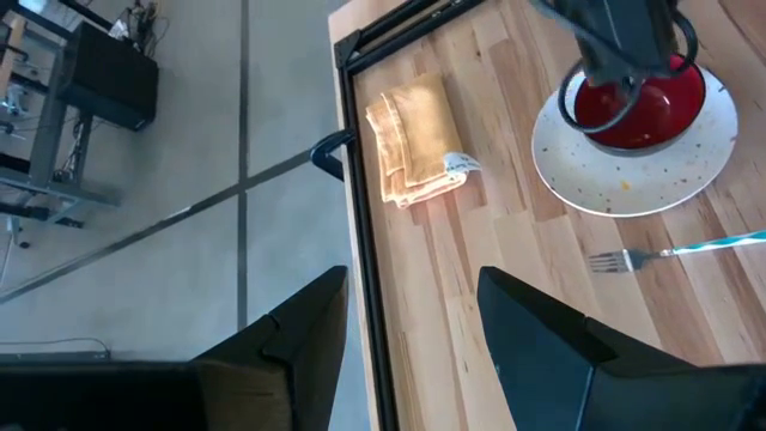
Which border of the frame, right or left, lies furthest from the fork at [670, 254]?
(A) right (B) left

B

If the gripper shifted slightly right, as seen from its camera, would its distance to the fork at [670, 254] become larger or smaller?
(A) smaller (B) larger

A

